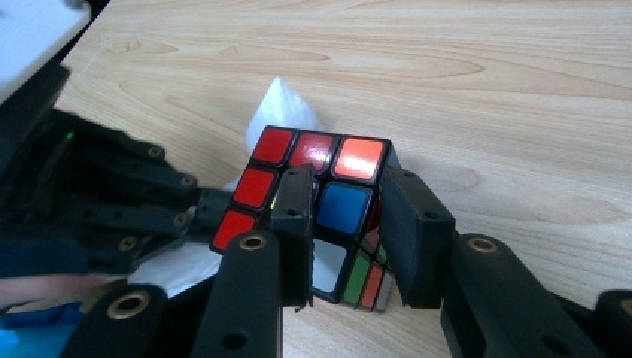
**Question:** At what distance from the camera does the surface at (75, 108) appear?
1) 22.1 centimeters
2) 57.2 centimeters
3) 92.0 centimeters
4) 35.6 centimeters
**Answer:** 4

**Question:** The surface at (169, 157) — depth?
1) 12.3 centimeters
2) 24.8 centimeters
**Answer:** 2

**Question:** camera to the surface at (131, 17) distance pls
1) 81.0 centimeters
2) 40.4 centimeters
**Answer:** 2

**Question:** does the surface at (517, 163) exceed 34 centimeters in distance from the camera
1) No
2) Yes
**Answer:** 1

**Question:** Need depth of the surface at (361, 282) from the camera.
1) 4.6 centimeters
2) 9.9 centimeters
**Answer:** 2

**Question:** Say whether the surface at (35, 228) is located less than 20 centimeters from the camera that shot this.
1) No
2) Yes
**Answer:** 2

